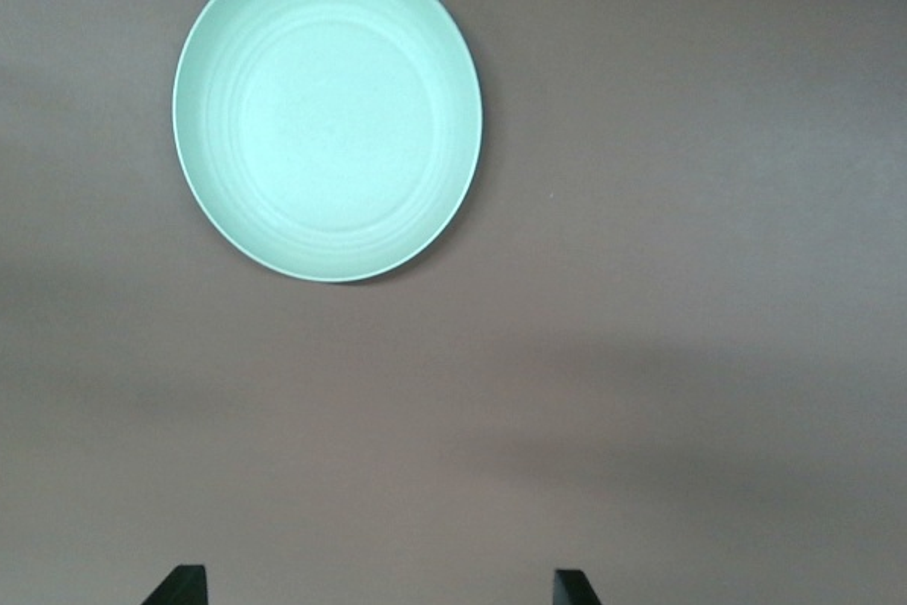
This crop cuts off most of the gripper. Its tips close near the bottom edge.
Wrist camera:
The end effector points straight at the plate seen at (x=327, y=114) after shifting 6.0 cm to the left and 21.7 cm up.
